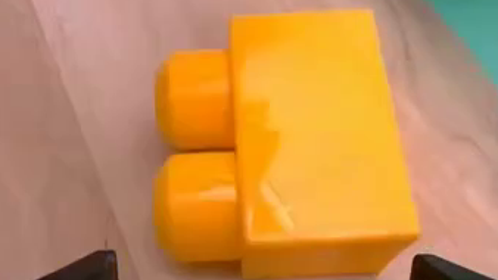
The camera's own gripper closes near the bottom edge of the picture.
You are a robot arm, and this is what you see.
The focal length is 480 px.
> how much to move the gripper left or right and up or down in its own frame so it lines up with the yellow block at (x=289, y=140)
The sideways and vertical offset from the gripper's axis to the yellow block at (x=289, y=140) is 0.5 centimeters to the right and 2.6 centimeters up.
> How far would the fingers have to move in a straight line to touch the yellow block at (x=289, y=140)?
The straight-line distance between the gripper tips and the yellow block at (x=289, y=140) is 3.0 centimeters.
